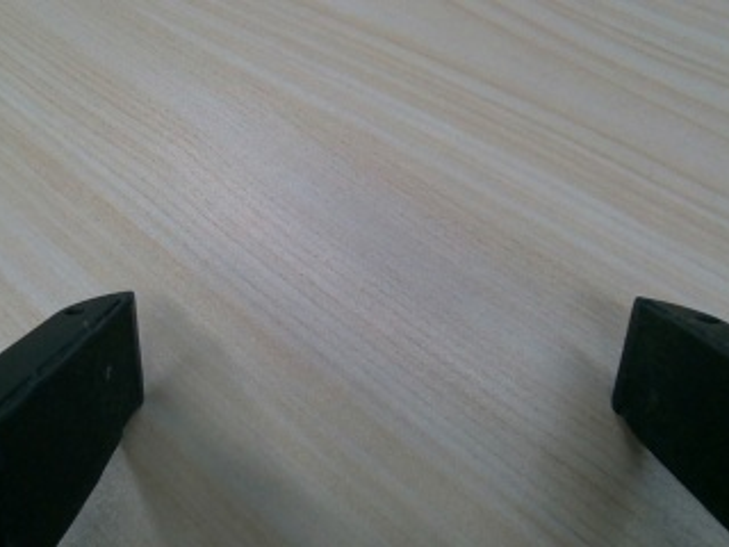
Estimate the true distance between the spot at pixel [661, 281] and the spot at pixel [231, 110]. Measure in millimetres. approximately 112 millimetres
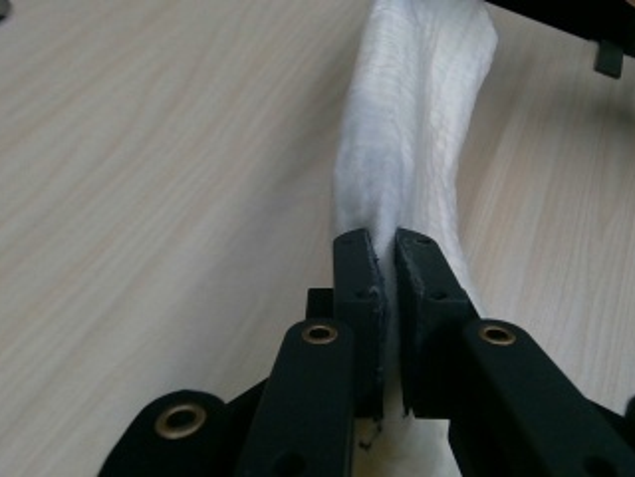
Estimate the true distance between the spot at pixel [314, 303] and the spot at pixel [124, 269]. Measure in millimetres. approximately 163 millimetres
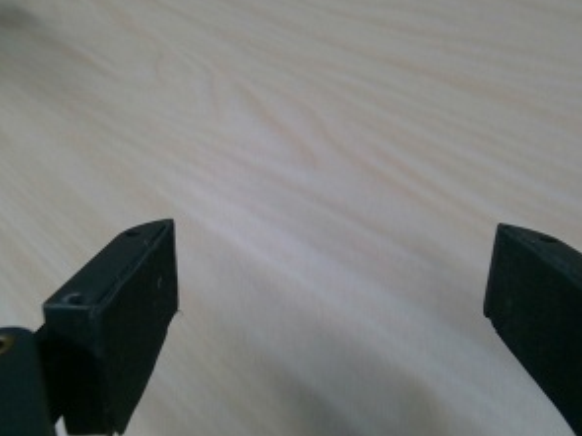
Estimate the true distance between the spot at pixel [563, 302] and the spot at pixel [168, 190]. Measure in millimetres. approximately 144 millimetres
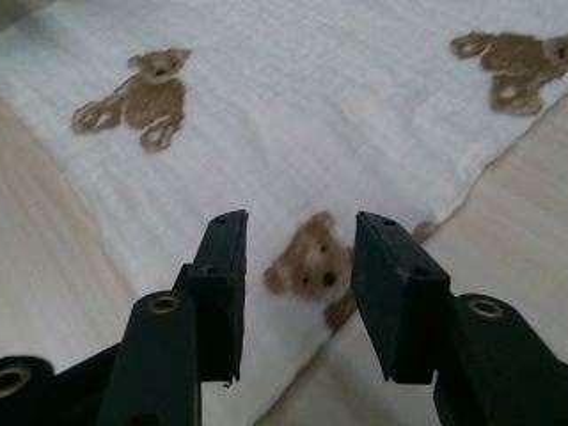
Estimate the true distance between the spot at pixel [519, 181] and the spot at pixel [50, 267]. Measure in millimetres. approximately 200 millimetres
